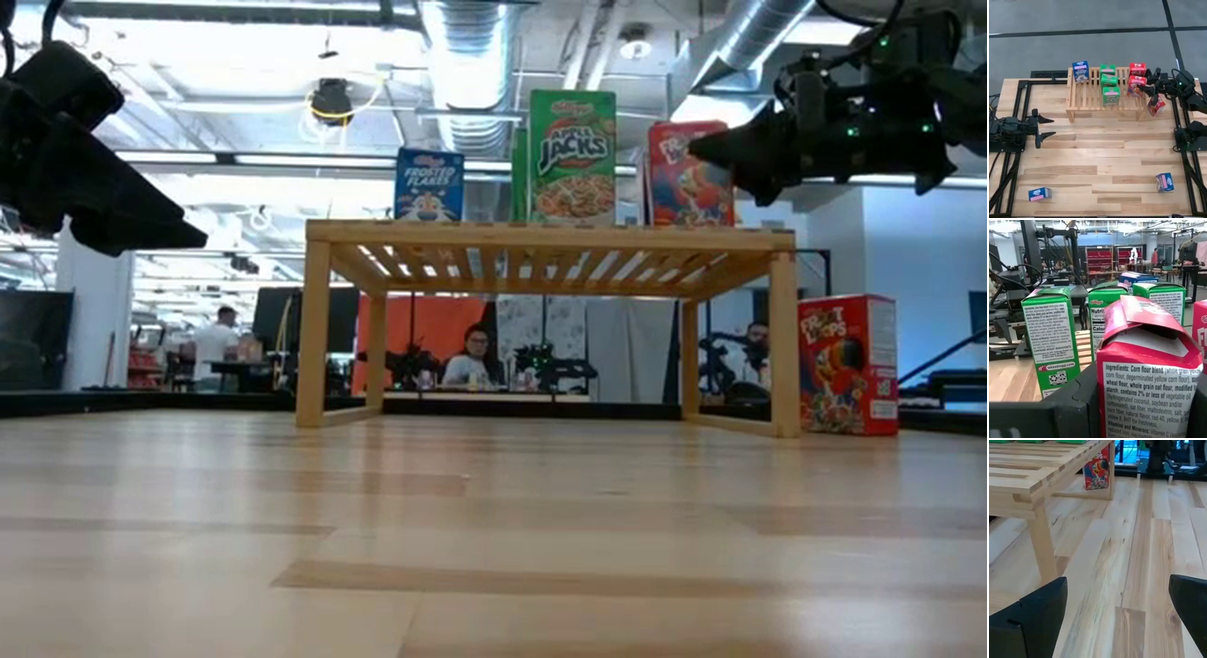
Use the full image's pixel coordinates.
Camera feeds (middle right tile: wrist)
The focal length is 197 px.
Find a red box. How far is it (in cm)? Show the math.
Pixel: (1146, 378)
Opposite edges: (1097, 366), (1203, 366)
Span in the image = 1203 - 1097 = 106 px
Physical span ≈ 3.8 cm
Distance from the camera = focal length × physical span / span in the image = 197 × 3.8 / 106 = 7.1 cm
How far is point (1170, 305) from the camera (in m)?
0.212
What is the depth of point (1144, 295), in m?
0.210
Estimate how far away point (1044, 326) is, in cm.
17.4
